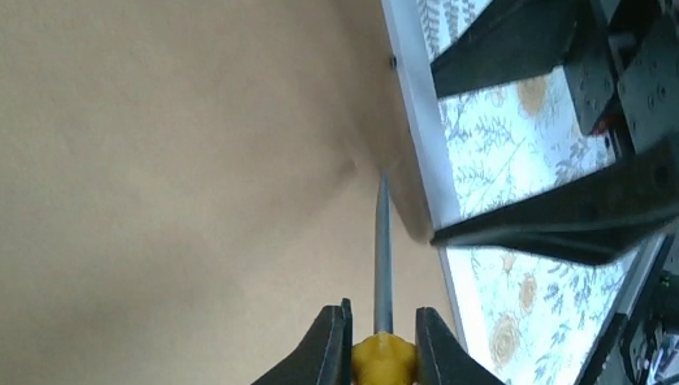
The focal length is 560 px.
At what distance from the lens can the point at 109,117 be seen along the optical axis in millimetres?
159

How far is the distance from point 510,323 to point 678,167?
22.0cm

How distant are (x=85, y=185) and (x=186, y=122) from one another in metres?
0.035

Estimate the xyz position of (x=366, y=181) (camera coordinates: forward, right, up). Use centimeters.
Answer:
(22.6, 1.1, 0.4)

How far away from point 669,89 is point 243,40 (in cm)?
13.7

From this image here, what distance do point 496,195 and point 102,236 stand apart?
9.49 inches

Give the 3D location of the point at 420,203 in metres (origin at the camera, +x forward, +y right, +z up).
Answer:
(0.250, 0.037, -0.005)

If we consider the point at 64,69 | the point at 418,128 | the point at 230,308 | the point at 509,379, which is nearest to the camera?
the point at 64,69

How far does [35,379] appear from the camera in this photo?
143mm

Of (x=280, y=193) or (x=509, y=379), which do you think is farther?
(x=509, y=379)

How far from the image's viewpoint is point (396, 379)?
0.106 metres

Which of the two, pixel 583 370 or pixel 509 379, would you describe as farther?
pixel 583 370

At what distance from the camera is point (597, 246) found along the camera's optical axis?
0.711 ft

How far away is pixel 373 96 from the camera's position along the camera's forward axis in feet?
0.755

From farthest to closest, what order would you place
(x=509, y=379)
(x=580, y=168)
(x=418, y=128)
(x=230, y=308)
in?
(x=580, y=168) > (x=509, y=379) > (x=418, y=128) > (x=230, y=308)

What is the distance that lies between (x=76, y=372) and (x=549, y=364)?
33.9 centimetres

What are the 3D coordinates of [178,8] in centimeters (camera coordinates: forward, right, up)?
(17.3, -4.6, 5.3)

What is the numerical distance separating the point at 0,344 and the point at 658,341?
0.575 metres

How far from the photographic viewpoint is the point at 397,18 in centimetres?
23.5

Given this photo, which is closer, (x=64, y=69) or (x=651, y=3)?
(x=64, y=69)

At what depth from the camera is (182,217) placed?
17.2 cm

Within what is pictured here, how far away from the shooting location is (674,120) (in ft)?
0.558

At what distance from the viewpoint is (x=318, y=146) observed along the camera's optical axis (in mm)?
209
